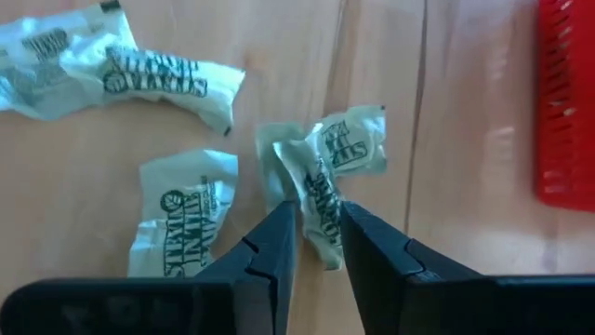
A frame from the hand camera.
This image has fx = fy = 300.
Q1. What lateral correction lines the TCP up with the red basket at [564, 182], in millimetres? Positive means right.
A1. +111

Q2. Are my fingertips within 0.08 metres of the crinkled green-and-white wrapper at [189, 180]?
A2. Yes

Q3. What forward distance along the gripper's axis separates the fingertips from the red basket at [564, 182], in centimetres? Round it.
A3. 3

